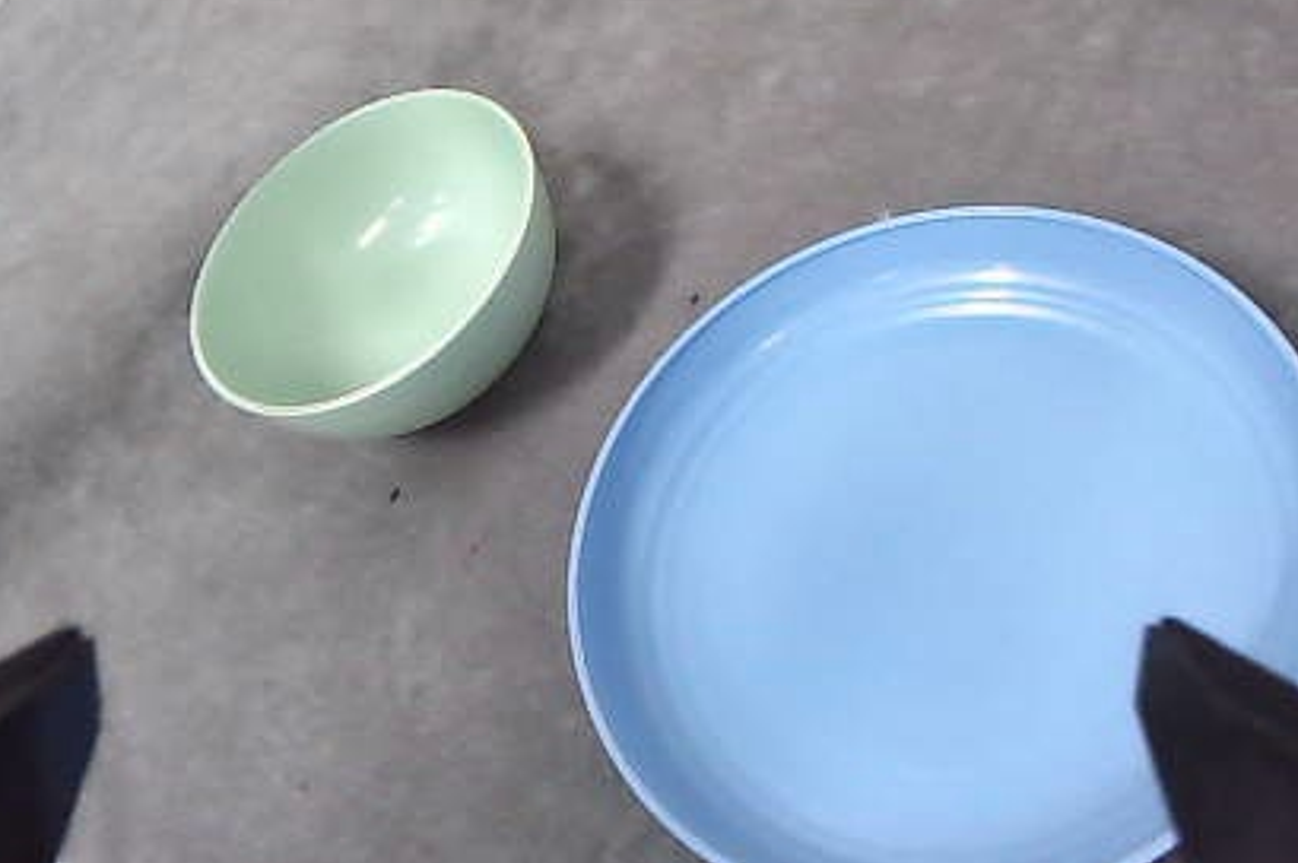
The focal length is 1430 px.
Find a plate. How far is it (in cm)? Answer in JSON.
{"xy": [960, 553], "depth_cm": 38.1}
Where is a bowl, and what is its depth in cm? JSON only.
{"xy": [372, 268], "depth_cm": 55.1}
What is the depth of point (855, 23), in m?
0.516
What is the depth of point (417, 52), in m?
0.625
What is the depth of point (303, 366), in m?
0.526
